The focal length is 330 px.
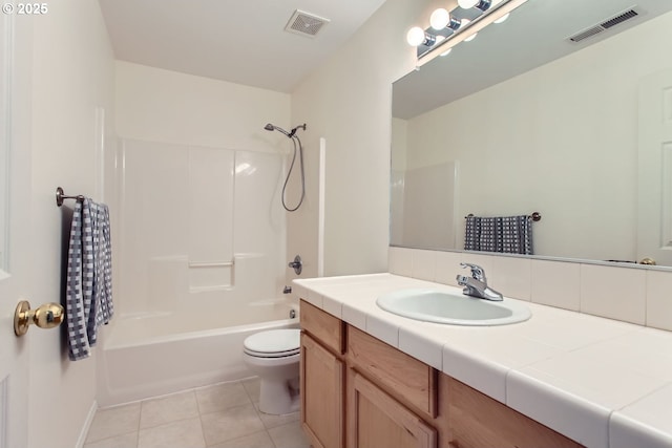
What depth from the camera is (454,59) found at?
5.03 feet

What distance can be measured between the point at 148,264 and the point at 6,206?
2.34m

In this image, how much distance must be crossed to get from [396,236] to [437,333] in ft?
3.36

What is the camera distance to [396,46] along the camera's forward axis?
1.83 meters

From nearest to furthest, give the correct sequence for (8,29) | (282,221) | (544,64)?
1. (8,29)
2. (544,64)
3. (282,221)

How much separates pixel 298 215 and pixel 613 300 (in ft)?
7.79

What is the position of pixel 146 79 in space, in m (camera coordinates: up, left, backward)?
(1.19, 1.56, -2.70)

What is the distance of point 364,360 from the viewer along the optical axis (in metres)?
1.07

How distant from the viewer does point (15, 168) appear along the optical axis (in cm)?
61

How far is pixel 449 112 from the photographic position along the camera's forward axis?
1542 millimetres

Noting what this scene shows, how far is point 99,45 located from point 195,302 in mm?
1978

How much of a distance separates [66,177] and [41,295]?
54 centimetres

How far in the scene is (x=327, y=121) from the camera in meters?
2.53

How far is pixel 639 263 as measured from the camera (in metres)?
0.92

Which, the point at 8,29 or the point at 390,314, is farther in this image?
the point at 390,314

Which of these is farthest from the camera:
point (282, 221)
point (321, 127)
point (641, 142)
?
point (282, 221)

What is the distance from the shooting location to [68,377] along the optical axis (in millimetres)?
1438

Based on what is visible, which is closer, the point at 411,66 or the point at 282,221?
the point at 411,66

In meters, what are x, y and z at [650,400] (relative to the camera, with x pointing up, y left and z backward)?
(-0.27, -0.49, -0.51)

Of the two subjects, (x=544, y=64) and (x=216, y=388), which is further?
(x=216, y=388)

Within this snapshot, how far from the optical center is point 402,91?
69.6 inches

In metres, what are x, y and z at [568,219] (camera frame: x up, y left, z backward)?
(0.01, -0.77, -1.08)

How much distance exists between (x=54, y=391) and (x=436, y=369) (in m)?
1.42
